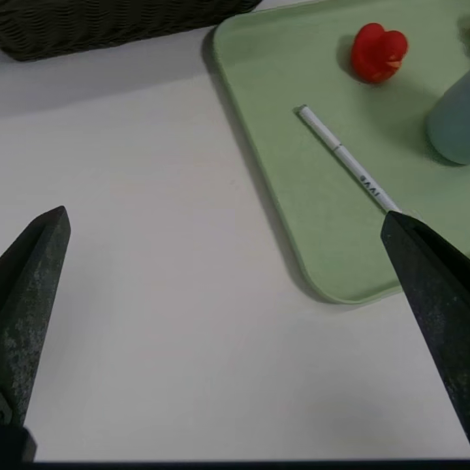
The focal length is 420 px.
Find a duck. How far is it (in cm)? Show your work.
Location: (380, 46)
Edges: (354, 43), (401, 65)
Size in pixels = √((401 - 354)² + (65 - 43)²) = 52 px
Actual size ≈ 4.3 cm
Distance from the camera = focal length · actual size / size in pixels = 420 · 4.3 / 52 = 34.7 cm
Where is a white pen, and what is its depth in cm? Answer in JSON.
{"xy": [371, 187], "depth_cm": 33.9}
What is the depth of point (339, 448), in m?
0.286
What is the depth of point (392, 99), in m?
0.375
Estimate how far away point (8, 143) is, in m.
0.331
